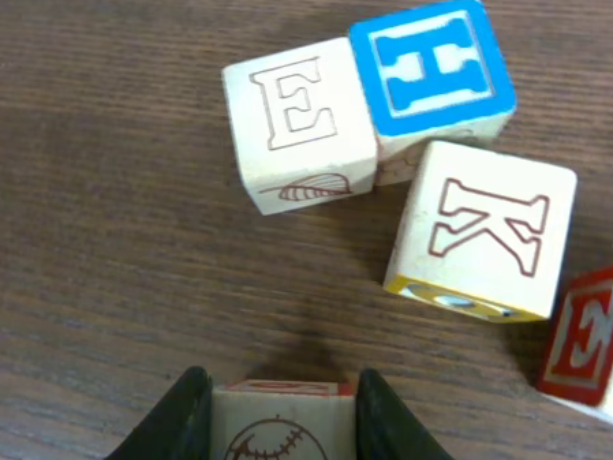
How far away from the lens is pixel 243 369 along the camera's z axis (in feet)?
0.386

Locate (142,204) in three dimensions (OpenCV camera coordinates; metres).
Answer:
(-0.050, -0.008, 0.132)

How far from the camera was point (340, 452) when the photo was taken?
8.0cm

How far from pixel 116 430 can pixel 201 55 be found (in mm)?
116

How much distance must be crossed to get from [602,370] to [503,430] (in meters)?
0.034

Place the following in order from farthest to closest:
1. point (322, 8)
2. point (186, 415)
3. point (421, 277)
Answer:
point (322, 8), point (421, 277), point (186, 415)

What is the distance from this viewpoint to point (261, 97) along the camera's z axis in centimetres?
10.3

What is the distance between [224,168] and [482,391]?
92 mm

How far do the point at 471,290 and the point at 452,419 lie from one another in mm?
42

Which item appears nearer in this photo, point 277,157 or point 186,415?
point 186,415

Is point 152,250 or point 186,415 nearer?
point 186,415

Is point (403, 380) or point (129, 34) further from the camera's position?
point (129, 34)

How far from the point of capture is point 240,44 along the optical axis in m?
0.143

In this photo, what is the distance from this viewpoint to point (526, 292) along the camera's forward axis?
87 millimetres

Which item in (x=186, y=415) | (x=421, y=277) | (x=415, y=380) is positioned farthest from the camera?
(x=415, y=380)

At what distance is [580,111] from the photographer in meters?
0.128

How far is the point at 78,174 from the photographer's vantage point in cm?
13.7

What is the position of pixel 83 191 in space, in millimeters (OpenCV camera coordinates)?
(-70, -12, 135)

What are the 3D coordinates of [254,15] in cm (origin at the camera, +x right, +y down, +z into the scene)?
(-1.7, -7.1, 14.6)

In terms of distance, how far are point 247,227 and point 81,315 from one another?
0.181ft

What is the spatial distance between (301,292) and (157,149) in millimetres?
64

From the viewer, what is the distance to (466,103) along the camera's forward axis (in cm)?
9.8

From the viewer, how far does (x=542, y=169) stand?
93mm
